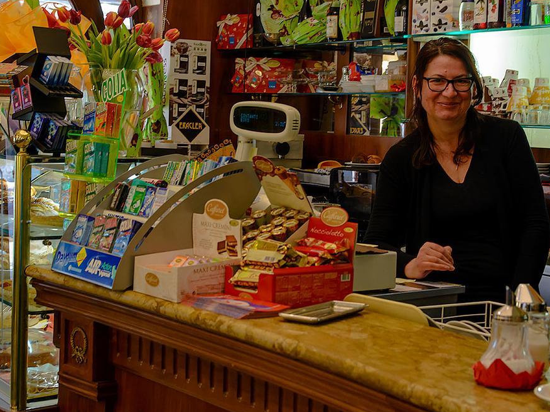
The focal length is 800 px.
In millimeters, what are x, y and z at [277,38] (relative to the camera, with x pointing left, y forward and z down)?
(-16, 5743, -1196)

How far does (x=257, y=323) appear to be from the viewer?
62.3 inches

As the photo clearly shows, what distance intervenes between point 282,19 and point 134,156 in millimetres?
3195

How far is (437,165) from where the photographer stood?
2.56m

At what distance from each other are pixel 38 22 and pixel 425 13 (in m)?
2.22

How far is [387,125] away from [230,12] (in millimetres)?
1648

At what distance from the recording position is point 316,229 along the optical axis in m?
1.88

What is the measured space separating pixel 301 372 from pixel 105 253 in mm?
688

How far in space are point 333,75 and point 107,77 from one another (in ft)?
9.90

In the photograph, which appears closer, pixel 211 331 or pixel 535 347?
pixel 535 347

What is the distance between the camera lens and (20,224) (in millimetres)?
2418

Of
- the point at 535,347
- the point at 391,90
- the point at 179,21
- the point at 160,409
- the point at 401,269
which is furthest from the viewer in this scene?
the point at 179,21

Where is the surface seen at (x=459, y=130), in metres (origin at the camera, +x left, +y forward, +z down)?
(-0.59, 2.57, -0.24)

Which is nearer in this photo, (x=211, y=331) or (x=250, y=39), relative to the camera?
(x=211, y=331)

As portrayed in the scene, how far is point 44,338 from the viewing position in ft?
8.69

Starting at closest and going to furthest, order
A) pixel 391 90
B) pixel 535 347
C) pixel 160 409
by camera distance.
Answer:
pixel 535 347
pixel 160 409
pixel 391 90

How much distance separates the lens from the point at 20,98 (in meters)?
2.61

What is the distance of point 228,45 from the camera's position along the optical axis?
599 centimetres

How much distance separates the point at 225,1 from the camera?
610cm

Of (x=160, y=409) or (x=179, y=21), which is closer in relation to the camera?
(x=160, y=409)

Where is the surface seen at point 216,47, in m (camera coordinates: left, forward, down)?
(0.44, 6.09, -1.20)

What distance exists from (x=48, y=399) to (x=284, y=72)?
3742 millimetres

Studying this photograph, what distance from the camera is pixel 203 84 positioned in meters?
6.05
